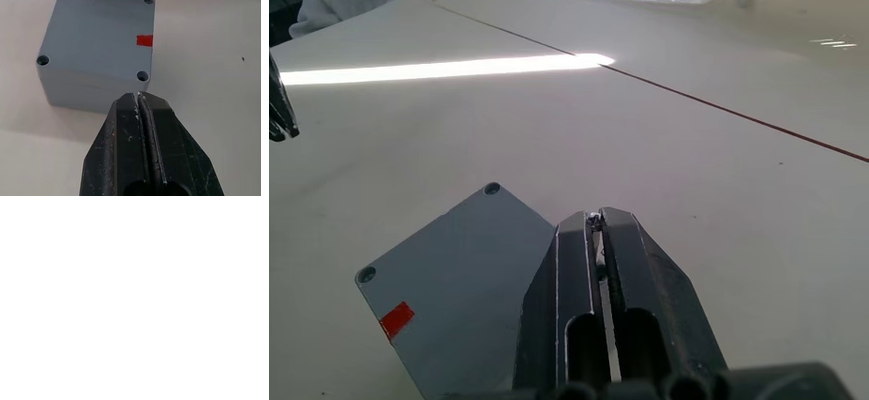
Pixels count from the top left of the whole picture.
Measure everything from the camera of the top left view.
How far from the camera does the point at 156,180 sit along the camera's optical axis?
6.2 centimetres

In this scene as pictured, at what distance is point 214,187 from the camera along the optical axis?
2.50 inches

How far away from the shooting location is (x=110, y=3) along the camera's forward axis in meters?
0.18

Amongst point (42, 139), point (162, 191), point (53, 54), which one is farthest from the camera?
point (42, 139)

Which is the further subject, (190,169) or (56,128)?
(56,128)

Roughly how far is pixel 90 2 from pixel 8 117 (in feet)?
0.34

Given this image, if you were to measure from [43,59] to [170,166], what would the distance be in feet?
0.38

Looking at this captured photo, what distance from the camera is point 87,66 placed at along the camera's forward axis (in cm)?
15.2

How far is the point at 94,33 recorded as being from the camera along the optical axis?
0.16 m

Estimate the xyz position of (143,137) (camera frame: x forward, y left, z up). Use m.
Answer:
(0.071, -0.003, -0.010)

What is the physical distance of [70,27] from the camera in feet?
0.53

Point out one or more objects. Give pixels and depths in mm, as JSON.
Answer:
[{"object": "lid", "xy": [98, 31], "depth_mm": 165}]

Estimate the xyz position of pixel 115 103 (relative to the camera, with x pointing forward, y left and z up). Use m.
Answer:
(0.081, 0.005, -0.002)

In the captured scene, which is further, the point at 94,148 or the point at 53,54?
the point at 53,54

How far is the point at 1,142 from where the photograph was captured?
185 millimetres

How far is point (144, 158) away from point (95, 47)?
10.7 centimetres

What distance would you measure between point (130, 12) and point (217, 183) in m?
0.14

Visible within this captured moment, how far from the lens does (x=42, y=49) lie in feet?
0.50
